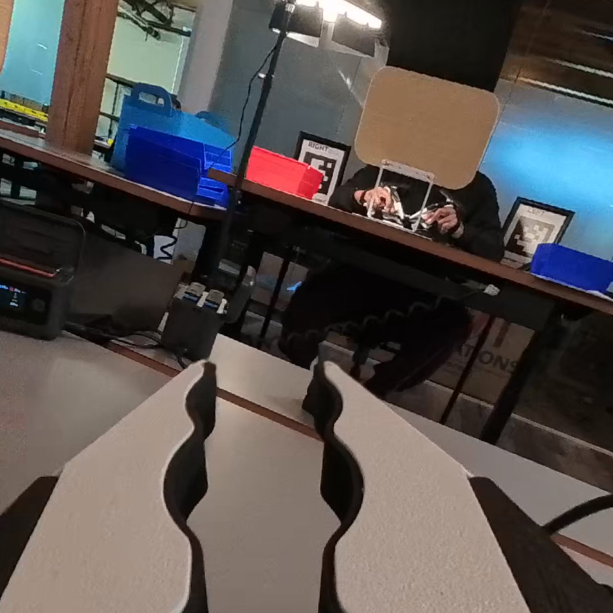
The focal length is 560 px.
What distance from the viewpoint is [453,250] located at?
1.60m

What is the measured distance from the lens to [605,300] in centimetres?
149.7

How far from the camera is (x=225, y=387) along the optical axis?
0.47 meters

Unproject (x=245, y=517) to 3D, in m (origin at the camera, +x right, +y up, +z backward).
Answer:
(-0.034, -0.119, -0.288)

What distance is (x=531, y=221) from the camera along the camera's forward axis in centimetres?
255.9

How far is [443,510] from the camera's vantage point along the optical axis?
0.09 metres

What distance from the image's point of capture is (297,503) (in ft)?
1.05

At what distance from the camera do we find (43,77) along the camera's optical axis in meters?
4.29

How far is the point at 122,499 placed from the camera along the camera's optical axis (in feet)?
0.27

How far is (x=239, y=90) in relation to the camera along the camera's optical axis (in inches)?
161.75
